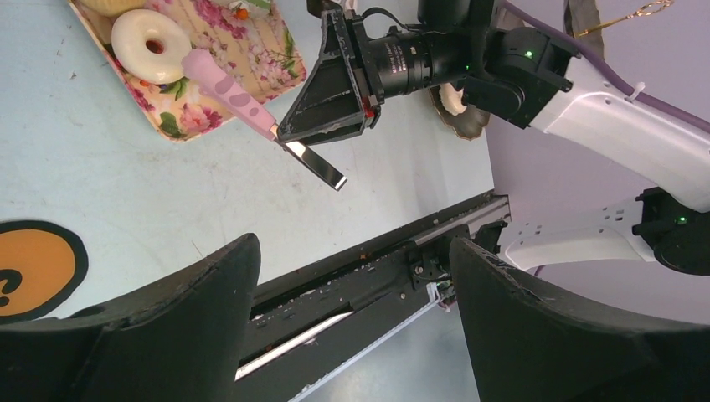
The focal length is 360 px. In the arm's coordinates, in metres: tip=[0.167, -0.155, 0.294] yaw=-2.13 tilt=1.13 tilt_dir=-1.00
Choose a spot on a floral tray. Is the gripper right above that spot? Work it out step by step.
Floral tray: pixel (249, 46)
Going straight down, the gripper lands at: (162, 236)
Offset right in the image ≈ 0.086 m
Offset up in the image ≈ 0.230 m
Image right, in the arm's axes = (cos(yaw), sin(yaw)) = (cos(-2.13), sin(-2.13)) = (-0.531, -0.848)
Image up, in the arm's axes = (-sin(yaw), cos(yaw)) = (0.848, -0.531)
Move = offset right × image right + offset up × image up = 0.086 × (-0.531, -0.848) + 0.230 × (0.848, -0.531) = (0.149, -0.195) m
Goal = tip + move = (0.167, -0.155) + (0.149, -0.195) = (0.316, -0.350) m
Length of the move = √(0.149² + (-0.195)²) = 0.245 m
Lined up (within 0.02 m)? 0.245 ≥ 0.02, so no
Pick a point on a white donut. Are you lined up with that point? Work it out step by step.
White donut: pixel (151, 45)
Going straight down, the gripper lands at: (162, 236)
Offset right in the image ≈ -0.024 m
Offset up in the image ≈ 0.183 m
Image right, in the arm's axes = (cos(yaw), sin(yaw)) = (cos(-2.13), sin(-2.13)) = (-0.531, -0.848)
Image up, in the arm's axes = (-sin(yaw), cos(yaw)) = (0.848, -0.531)
Move = offset right × image right + offset up × image up = -0.024 × (-0.531, -0.848) + 0.183 × (0.848, -0.531) = (0.168, -0.077) m
Goal = tip + move = (0.167, -0.155) + (0.168, -0.077) = (0.335, -0.232) m
Length of the move = √(0.168² + (-0.077)²) = 0.185 m
Lined up (within 0.02 m)? 0.185 ≥ 0.02, so no
